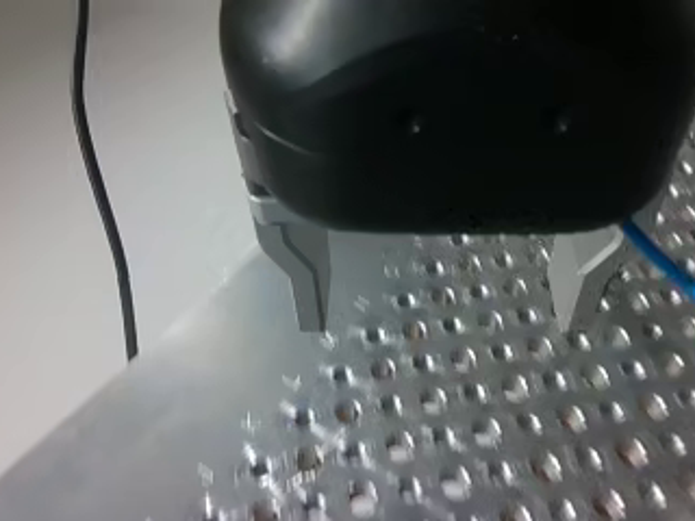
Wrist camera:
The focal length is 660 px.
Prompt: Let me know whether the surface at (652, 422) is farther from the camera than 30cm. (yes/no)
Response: no

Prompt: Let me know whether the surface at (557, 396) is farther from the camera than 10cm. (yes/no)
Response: yes

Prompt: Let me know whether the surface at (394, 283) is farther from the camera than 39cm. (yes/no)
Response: no

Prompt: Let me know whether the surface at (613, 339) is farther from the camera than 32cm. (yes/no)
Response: no

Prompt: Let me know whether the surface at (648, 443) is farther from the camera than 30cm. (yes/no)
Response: no

